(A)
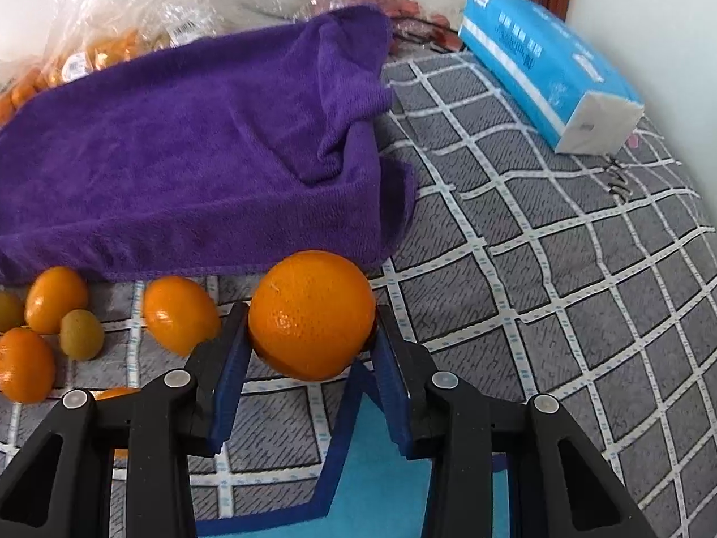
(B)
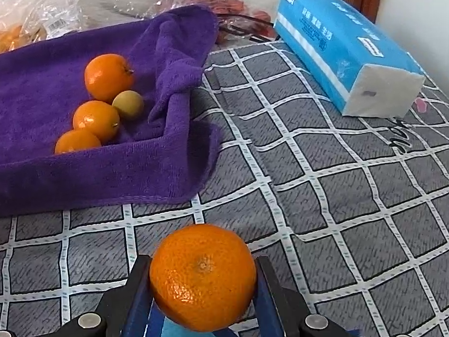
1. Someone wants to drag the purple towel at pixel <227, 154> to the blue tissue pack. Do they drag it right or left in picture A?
Right.
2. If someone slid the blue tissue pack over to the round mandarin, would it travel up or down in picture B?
Down.
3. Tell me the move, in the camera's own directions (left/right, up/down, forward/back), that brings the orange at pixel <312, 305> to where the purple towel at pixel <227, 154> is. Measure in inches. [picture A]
2.1 inches left, 2.6 inches up and 4.5 inches forward.
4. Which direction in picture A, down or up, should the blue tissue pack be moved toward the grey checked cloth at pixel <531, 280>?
Down.
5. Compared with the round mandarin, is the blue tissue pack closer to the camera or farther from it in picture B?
Farther.
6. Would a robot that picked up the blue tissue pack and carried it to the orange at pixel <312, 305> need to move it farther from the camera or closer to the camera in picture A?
Closer.
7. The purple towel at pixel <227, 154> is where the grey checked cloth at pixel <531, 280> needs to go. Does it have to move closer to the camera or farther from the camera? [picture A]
Farther.
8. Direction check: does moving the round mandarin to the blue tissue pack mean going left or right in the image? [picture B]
Right.
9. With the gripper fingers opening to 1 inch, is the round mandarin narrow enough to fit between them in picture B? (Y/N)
N.
